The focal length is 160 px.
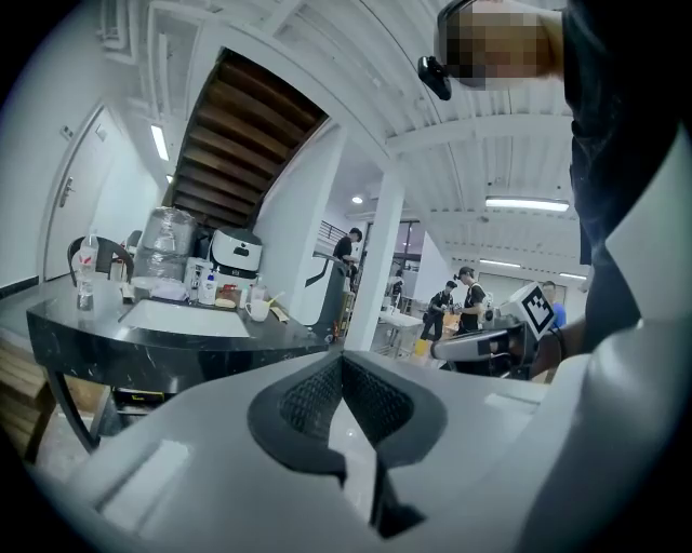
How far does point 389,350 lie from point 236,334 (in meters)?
2.374

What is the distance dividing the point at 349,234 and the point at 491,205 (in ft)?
7.230

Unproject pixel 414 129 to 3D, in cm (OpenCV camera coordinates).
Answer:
(80.1, -168.2, 141.9)

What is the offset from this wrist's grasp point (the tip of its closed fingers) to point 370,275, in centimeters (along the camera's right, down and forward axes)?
(28.4, -4.1, 175.0)

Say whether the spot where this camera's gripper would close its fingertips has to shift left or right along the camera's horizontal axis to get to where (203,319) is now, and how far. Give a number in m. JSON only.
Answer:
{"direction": "left", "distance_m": 0.555}

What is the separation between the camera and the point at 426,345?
2906 mm

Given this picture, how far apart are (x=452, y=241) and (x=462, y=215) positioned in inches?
71.13

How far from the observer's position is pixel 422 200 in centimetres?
262.1

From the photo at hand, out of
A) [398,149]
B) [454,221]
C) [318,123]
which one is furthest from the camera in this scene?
[454,221]

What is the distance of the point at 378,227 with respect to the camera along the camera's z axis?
1911 mm

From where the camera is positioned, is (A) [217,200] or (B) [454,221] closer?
(A) [217,200]

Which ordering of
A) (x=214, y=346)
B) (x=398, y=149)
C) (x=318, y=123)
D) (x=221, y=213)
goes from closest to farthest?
(x=214, y=346) < (x=318, y=123) < (x=398, y=149) < (x=221, y=213)

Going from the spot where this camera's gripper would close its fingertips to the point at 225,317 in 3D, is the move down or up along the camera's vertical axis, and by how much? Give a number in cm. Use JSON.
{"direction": "down", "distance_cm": 12.9}

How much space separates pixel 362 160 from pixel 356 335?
110.62 inches

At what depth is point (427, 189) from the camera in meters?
2.435

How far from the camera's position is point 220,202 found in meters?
1.936

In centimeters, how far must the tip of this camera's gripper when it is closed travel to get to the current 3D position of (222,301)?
86.9

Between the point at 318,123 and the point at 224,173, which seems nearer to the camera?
the point at 318,123

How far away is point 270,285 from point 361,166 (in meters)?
2.599

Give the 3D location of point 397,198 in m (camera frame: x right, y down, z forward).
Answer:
(0.650, -0.954, 1.865)

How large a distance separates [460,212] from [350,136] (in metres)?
2.554

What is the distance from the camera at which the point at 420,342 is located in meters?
2.938

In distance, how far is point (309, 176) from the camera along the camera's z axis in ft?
5.124

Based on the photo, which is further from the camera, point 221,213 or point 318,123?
point 221,213

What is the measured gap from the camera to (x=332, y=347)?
1900mm

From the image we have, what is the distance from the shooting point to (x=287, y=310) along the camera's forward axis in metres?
1.310

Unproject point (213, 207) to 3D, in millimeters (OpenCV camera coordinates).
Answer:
(-2040, -1044, 2029)
